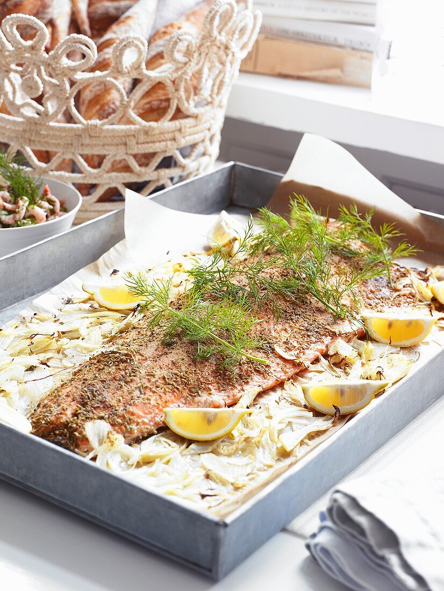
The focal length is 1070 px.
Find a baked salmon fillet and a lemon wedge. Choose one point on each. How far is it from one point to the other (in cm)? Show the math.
Baked salmon fillet: at (188, 376), depth ≈ 95.7 cm
Lemon wedge: at (203, 422), depth ≈ 90.5 cm
Offset across the image ≈ 3.7 cm
Depth offset = 95.7 - 90.5 = 5.2 cm
Distance = sqrt(offset across the image^2 + depth offset^2) = sqrt(3.7^2 + 5.2^2) = 6.4 cm
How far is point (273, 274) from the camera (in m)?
1.127
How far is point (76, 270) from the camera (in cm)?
120.0
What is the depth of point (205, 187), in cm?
137.7
